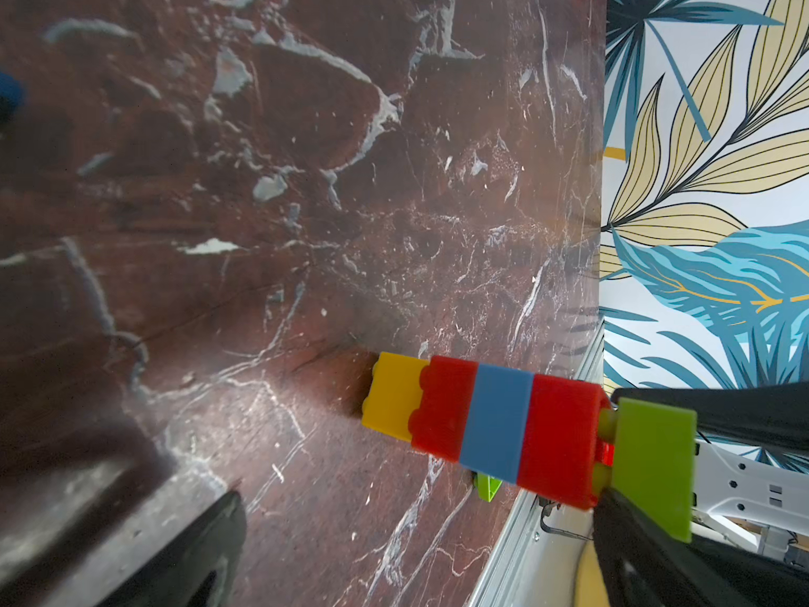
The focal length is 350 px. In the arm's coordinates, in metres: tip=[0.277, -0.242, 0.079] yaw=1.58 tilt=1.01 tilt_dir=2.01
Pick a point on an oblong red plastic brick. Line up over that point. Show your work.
Oblong red plastic brick: pixel (436, 424)
Spot straight below the gripper: (278, 438)
Offset right in the image ~ 0.037 m
Offset up in the image ~ 0.003 m
Image right, in the arm's axes = (cos(yaw), sin(yaw)) = (cos(1.58), sin(1.58)) = (-0.009, 1.000)
Image up, in the arm's axes = (-sin(yaw), cos(yaw)) = (-1.000, -0.009)
Move = offset right * image right + offset up * image up = 0.037 * (-0.009, 1.000) + 0.003 * (-1.000, -0.009) = (-0.003, 0.037) m
New position = tip + move = (0.277, -0.242) + (-0.003, 0.037) = (0.274, -0.205) m
Length of the move = sqrt((-0.003)**2 + 0.037**2) = 0.037 m
Lined up before the move (within 0.02 m)? 0.037 >= 0.02, so no
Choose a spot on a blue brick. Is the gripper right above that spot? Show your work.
Blue brick: pixel (499, 404)
Spot straight below the gripper: (278, 438)
Offset right in the image ~ 0.041 m
Offset up in the image ~ 0.014 m
Image right, in the arm's axes = (cos(yaw), sin(yaw)) = (cos(1.58), sin(1.58)) = (-0.009, 1.000)
Image up, in the arm's axes = (-sin(yaw), cos(yaw)) = (-1.000, -0.009)
Move = offset right * image right + offset up * image up = 0.041 * (-0.009, 1.000) + 0.014 * (-1.000, -0.009) = (-0.014, 0.041) m
New position = tip + move = (0.277, -0.242) + (-0.014, 0.041) = (0.263, -0.201) m
Length of the move = sqrt((-0.014)**2 + 0.041**2) = 0.043 m
Lined up (within 0.02 m)? 0.043 >= 0.02, so no
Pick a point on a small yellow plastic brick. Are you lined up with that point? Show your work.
Small yellow plastic brick: pixel (390, 404)
Spot straight below the gripper: (278, 438)
Offset right in the image ~ 0.041 m
Offset up in the image ~ 0.003 m
Image right, in the arm's axes = (cos(yaw), sin(yaw)) = (cos(1.58), sin(1.58)) = (-0.009, 1.000)
Image up, in the arm's axes = (-sin(yaw), cos(yaw)) = (-1.000, -0.009)
Move = offset right * image right + offset up * image up = 0.041 * (-0.009, 1.000) + 0.003 * (-1.000, -0.009) = (-0.003, 0.041) m
New position = tip + move = (0.277, -0.242) + (-0.003, 0.041) = (0.274, -0.201) m
Length of the move = sqrt((-0.003)**2 + 0.041**2) = 0.041 m
Lined up (within 0.02 m)? 0.041 >= 0.02, so no
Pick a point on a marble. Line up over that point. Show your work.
Marble: pixel (285, 182)
Spot straight below the gripper: (278, 438)
Offset right in the image ~ 0.006 m
Offset up in the image ~ 0.087 m
Image right, in the arm's axes = (cos(yaw), sin(yaw)) = (cos(1.58), sin(1.58)) = (-0.009, 1.000)
Image up, in the arm's axes = (-sin(yaw), cos(yaw)) = (-1.000, -0.009)
Move = offset right * image right + offset up * image up = 0.006 * (-0.009, 1.000) + 0.087 * (-1.000, -0.009) = (-0.087, 0.005) m
New position = tip + move = (0.277, -0.242) + (-0.087, 0.005) = (0.190, -0.237) m
Length of the move = sqrt((-0.087)**2 + 0.005**2) = 0.087 m
Lined up before the move (within 0.02 m)? 0.087 >= 0.02, so no
